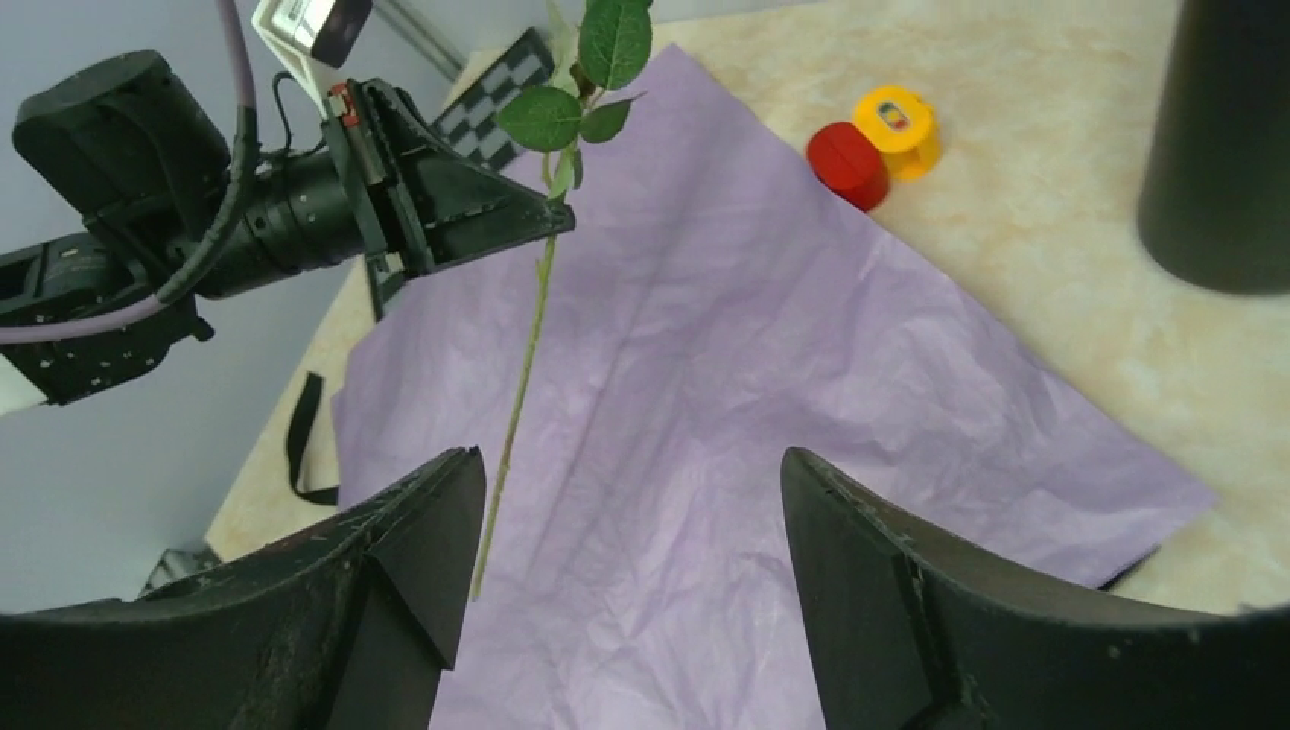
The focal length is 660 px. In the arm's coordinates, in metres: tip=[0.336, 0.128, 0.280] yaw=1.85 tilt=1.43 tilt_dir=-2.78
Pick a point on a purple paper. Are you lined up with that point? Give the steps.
Purple paper: at (759, 333)
Where the gripper would land if lowered vertically: (895, 628)
Error right in the image ≈ -0.051 m
Error up in the image ≈ 0.192 m
Image right, in the arm's axes = (cos(yaw), sin(yaw)) = (cos(1.85), sin(1.85)) = (-0.276, 0.961)
Image up, in the arm's axes = (-sin(yaw), cos(yaw)) = (-0.961, -0.276)
Move = error right × image right + error up × image up = -0.051 × (-0.276, 0.961) + 0.192 × (-0.961, -0.276) = (-0.170, -0.102) m
Target = tip + move = (0.336, 0.128) + (-0.170, -0.102) = (0.166, 0.026) m
Distance to move = √((-0.170)² + (-0.102)²) = 0.198 m
Lined up (within 0.02 m)? 0.198 ≥ 0.02, so no
